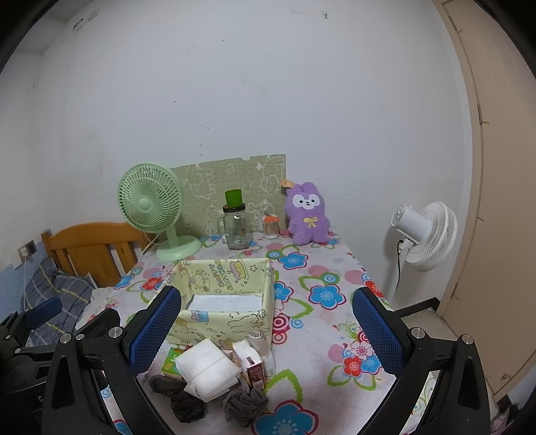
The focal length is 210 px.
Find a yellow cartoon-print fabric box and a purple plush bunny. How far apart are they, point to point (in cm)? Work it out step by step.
Yellow cartoon-print fabric box: pixel (248, 275), depth ≈ 40.7 cm
Purple plush bunny: pixel (304, 206), depth ≈ 65.5 cm
Difference in the image plane ≈ 23.0 cm
Depth difference = 65.5 − 40.7 = 24.8 cm
Straight-line distance = √(difference in the image plane² + depth difference²) = √(23.0² + 24.8²) = 33.8 cm
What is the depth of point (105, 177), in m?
0.677
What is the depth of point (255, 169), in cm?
71.2
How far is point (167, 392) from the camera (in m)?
0.186
